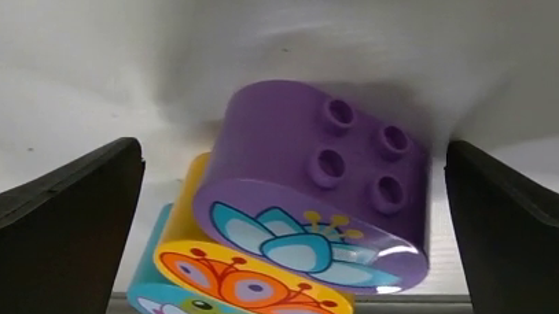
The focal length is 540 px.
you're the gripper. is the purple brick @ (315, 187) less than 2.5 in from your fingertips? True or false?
True.
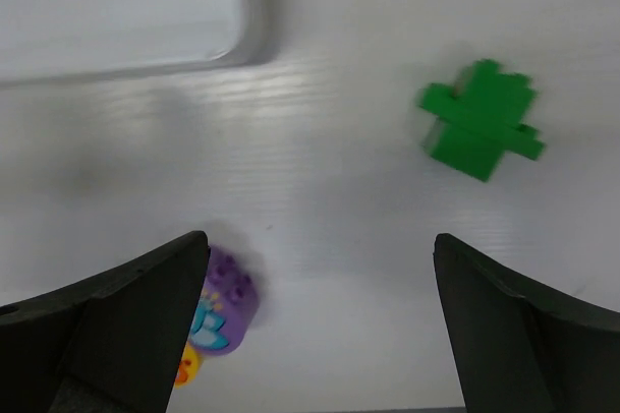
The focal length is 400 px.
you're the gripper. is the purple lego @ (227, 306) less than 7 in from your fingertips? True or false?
True.
